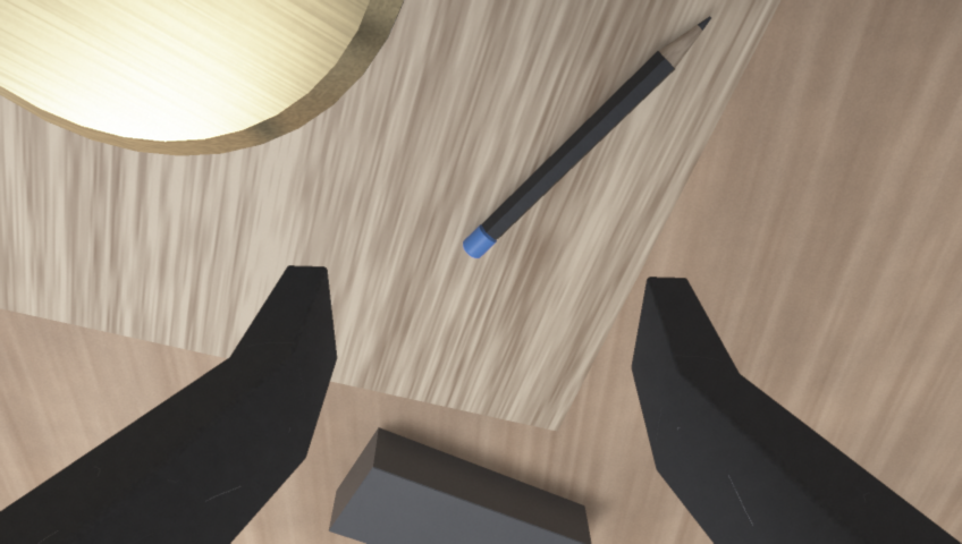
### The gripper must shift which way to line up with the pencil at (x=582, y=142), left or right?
right

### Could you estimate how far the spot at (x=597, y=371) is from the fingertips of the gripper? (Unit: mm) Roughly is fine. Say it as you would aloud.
one hundred fifty millimetres

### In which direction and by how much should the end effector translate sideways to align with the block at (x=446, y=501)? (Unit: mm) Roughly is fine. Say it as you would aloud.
left sixteen millimetres

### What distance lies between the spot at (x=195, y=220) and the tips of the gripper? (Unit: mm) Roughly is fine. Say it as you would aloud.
one hundred forty millimetres

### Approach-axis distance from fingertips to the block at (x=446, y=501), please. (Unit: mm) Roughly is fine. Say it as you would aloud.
eighty millimetres

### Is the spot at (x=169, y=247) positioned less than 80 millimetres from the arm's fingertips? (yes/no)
no

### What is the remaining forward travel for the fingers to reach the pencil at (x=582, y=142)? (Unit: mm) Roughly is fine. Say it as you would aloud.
ninety-four millimetres

